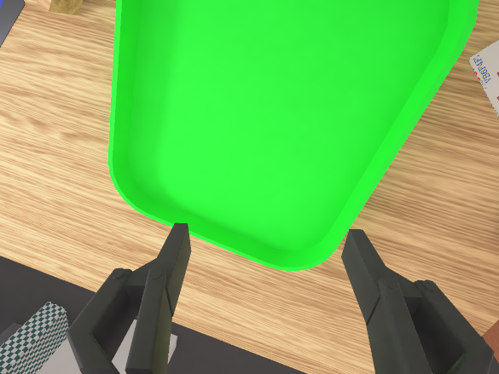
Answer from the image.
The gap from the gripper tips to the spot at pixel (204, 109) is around 151 mm.
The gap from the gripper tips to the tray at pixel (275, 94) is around 135 mm.
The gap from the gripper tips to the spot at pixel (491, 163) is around 205 mm.
